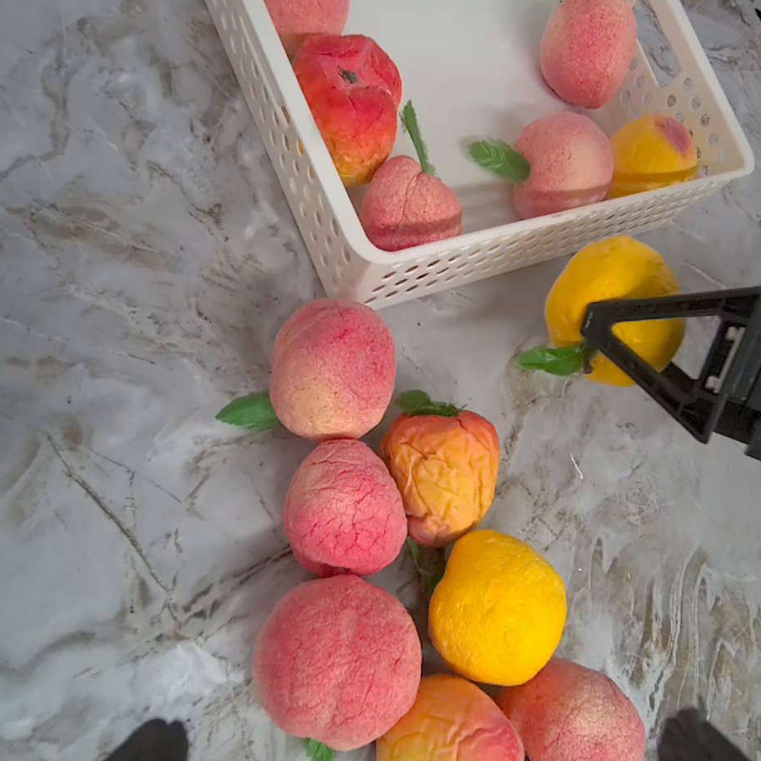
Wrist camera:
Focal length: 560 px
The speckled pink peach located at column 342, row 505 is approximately 5.4 centimeters in width.
